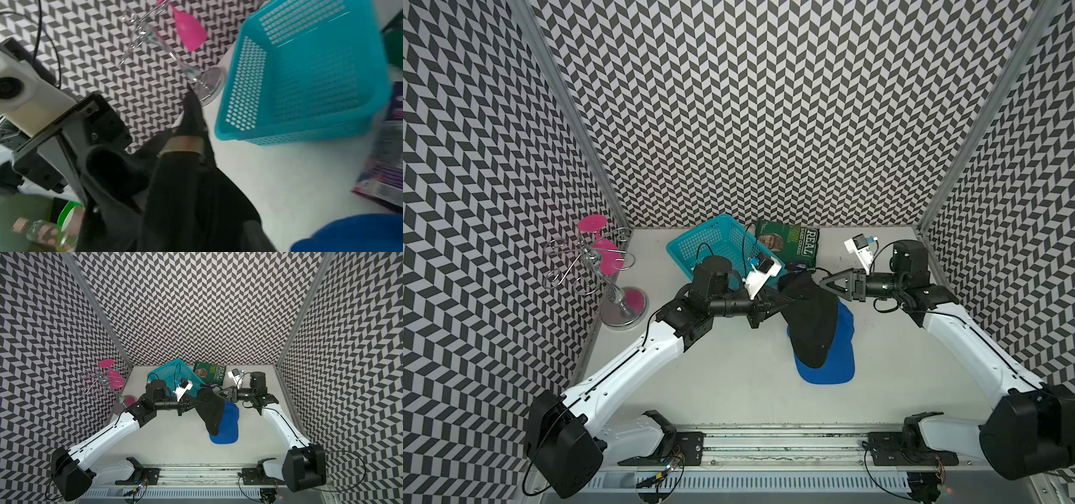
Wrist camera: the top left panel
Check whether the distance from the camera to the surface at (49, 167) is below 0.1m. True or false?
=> False
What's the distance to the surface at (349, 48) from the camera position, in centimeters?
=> 41.6cm
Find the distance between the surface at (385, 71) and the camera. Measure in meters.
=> 0.258m
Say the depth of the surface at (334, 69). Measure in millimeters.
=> 416mm
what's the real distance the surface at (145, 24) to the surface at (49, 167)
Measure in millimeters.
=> 514mm
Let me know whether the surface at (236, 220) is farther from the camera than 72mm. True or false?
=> True
